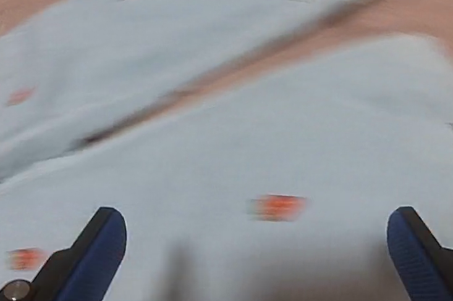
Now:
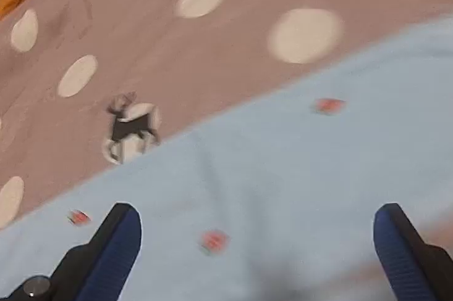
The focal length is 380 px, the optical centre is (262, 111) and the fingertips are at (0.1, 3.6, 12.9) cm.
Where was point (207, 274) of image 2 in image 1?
[10, 121]
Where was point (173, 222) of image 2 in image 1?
out of view
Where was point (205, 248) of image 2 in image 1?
[12, 102]
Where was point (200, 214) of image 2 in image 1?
[15, 80]
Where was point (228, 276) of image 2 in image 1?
[26, 119]
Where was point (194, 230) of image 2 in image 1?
[6, 92]
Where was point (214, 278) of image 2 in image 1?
[14, 123]
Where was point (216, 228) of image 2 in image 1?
[26, 86]
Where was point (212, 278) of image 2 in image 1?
[13, 123]
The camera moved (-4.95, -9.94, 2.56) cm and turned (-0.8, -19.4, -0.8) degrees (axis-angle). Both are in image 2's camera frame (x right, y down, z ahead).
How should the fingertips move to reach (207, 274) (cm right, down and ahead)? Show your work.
Same point in image 1: (10, 121)
Lens distortion: noticeable, but triangulation still works here
Without the rotation = (10, 121) rotated by (0.8, 19.4, 0.8) degrees = (166, 112)
Parallax in y = 112 - 274 = -162 px
Pixels from centre = 112 - 111 = 1 px
Depth = (focal length * move down - pixels from centre * move ahead) / parallax = (380 * (-9.94) - 1 * 2.56) / (-162) = (-3777.2 - 2.56) / (-162) = -3779.76 / (-162) = 23.3 cm
Right of the camera ~ -3.6 cm
Down from the camera ~ 10.8 cm
Offset = (right, down, depth) - fingertips = (-3.6, 10.8, 23.3) - (0.1, 3.6, 12.9) = (-3.7, 7.2, 10.4) cm
Between the fingers? no
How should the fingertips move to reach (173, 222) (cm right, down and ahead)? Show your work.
Same point in image 1: out of view, so can't triangulate
Depth by eye ~ 25.9 cm
Right of the camera ~ -6.4 cm
Down from the camera ~ 8.0 cm
Offset = (right, down, depth) - fingertips = (-6.4, 8.0, 25.9) - (0.1, 3.6, 12.9) = (-6.5, 4.4, 13.0) cm
Between the fingers? no
